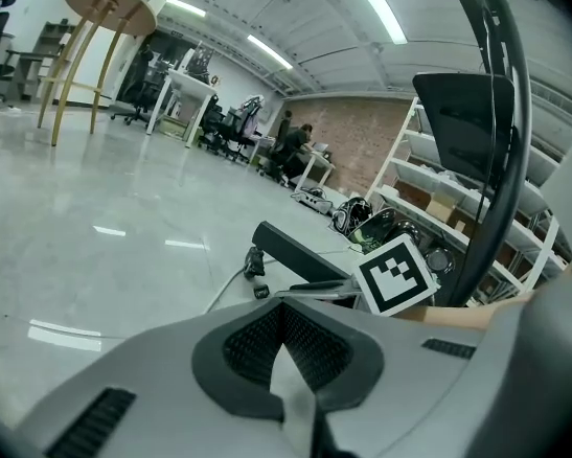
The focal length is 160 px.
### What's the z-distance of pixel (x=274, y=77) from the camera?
3.82 m

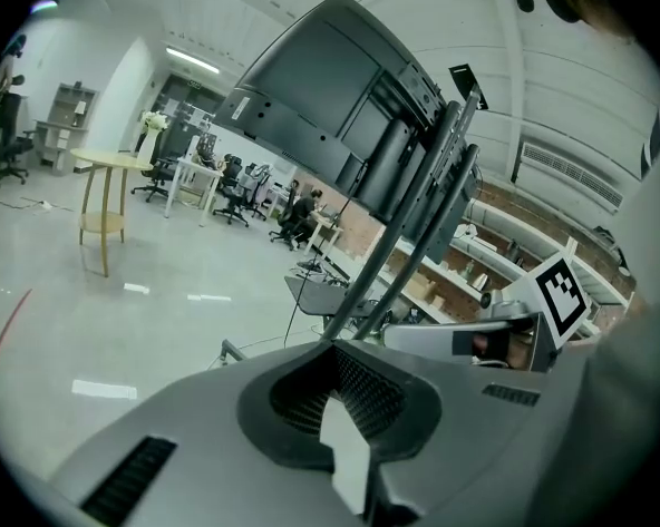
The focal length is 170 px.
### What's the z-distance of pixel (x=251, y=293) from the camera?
1.43 m

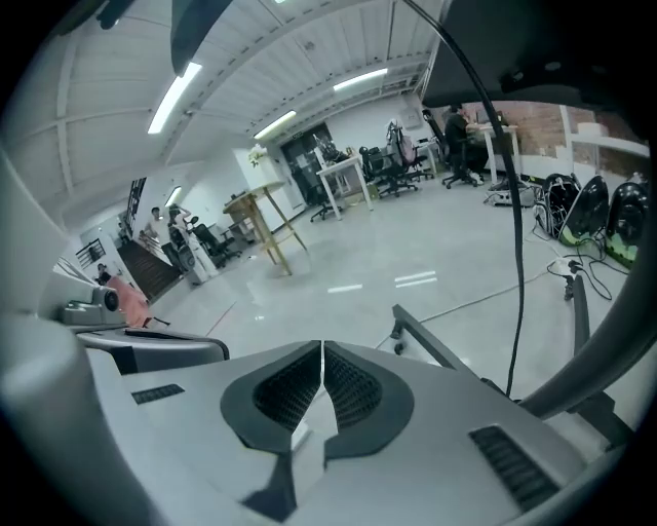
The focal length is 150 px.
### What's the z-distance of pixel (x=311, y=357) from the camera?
0.10 m

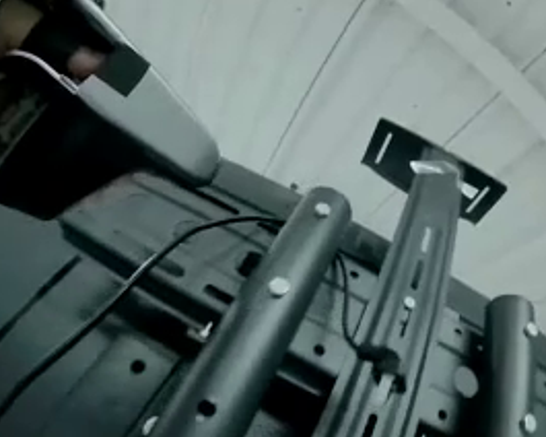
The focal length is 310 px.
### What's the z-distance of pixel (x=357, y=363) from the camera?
0.22 m

